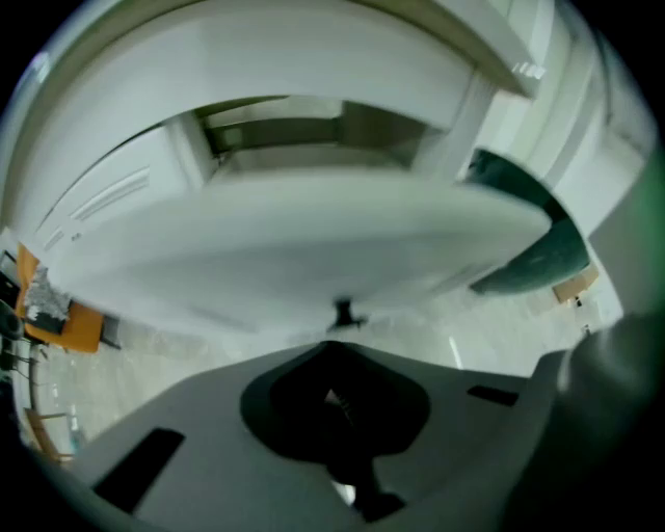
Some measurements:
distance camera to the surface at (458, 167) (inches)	6
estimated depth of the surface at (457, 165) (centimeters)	16
